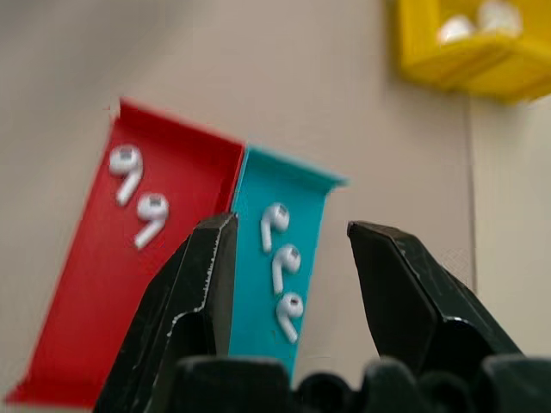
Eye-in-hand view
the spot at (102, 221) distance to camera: 19.2 centimeters
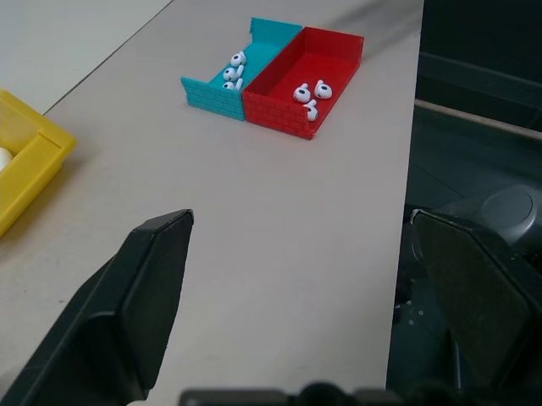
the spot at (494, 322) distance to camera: 6.9 centimeters
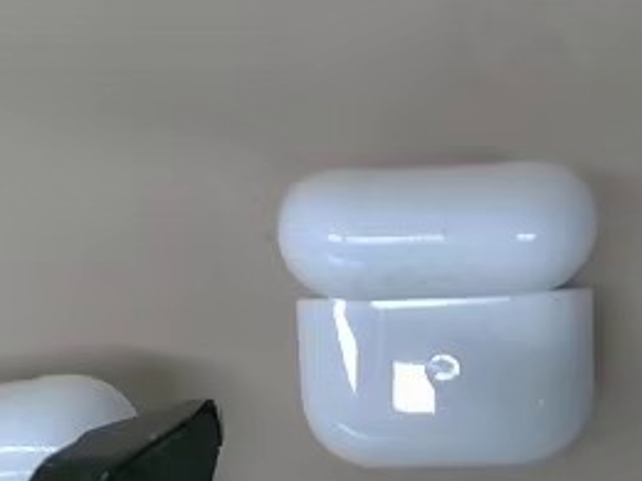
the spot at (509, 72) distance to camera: 15.2 centimeters
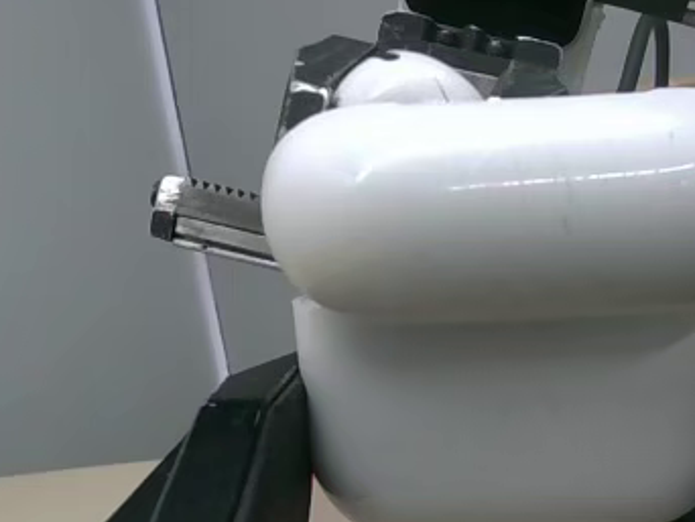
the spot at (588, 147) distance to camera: 7.1 centimeters
